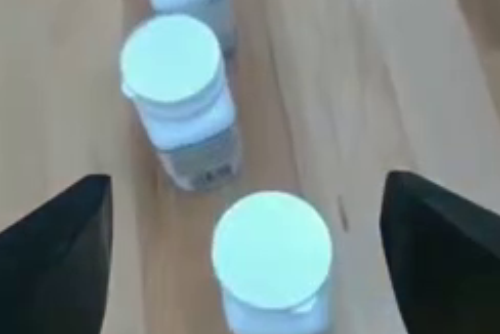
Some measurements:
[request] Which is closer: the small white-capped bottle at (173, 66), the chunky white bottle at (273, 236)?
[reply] chunky white bottle
